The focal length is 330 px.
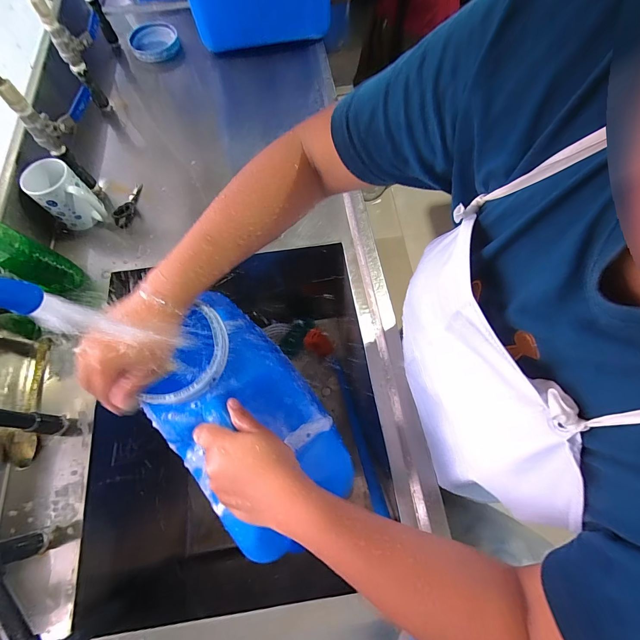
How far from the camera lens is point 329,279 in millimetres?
846

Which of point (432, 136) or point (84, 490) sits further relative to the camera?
point (84, 490)

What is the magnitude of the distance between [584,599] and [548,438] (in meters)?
0.091

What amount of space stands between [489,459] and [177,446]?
339 mm

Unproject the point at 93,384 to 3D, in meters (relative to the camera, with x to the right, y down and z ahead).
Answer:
(-0.220, 0.063, 0.316)

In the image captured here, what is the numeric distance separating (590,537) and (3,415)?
0.589 m

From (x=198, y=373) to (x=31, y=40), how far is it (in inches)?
39.87

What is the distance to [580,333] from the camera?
0.176m

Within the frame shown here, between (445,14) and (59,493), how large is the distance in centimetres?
154.2

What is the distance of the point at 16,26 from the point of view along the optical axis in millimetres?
749

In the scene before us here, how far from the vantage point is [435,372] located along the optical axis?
318 mm

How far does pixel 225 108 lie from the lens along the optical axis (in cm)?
79.0

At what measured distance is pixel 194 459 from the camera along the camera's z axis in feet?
1.288

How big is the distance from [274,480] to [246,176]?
288 mm

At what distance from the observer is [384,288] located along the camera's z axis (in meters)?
0.576

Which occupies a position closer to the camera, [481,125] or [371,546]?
[481,125]

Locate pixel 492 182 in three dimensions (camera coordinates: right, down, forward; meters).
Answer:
(0.116, -0.093, 0.219)

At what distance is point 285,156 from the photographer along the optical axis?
0.315 meters

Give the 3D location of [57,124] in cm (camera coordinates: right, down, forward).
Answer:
(-43.2, -32.1, 53.4)

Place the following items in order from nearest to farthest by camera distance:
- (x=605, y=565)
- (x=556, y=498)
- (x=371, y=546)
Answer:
(x=605, y=565), (x=556, y=498), (x=371, y=546)

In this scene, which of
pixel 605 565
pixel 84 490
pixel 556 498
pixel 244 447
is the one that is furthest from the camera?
pixel 84 490

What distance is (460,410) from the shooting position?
11.44 inches
